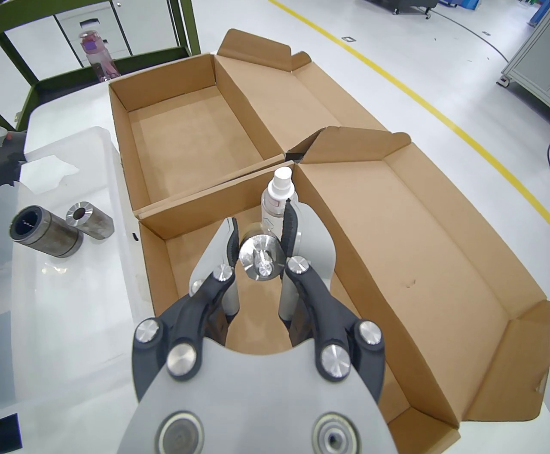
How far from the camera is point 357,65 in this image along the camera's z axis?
1.68m

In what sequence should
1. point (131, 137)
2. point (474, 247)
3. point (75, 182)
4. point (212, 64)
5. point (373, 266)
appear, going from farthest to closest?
point (212, 64) > point (131, 137) > point (75, 182) > point (474, 247) > point (373, 266)

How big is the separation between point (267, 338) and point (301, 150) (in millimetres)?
244

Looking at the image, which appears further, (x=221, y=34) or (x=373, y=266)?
(x=221, y=34)

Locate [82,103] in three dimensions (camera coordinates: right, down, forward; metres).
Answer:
(-0.426, -0.269, 0.448)

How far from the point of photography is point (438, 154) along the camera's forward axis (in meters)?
1.23

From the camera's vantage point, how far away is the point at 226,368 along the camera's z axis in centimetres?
5.6

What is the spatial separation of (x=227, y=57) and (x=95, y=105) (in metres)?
0.32

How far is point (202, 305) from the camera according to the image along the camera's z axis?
2.93 inches

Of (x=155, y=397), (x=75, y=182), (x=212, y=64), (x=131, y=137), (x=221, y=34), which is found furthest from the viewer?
(x=221, y=34)

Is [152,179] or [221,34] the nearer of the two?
[152,179]

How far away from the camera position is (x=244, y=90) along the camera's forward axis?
0.35m

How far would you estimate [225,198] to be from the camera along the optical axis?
0.28 metres

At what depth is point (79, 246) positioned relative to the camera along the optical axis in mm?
296

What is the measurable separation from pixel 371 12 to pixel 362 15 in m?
0.21

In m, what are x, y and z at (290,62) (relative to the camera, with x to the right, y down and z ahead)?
(0.059, -0.383, 0.484)

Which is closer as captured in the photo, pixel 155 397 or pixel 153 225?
pixel 155 397

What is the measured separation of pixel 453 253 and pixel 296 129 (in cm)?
30.3

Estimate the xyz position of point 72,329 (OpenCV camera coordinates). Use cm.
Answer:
(-24.9, 14.3, 24.8)

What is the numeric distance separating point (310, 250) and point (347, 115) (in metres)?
0.43

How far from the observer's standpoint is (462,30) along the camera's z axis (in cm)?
224.2

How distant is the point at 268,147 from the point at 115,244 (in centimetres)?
27.4

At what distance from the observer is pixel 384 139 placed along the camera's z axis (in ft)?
1.07
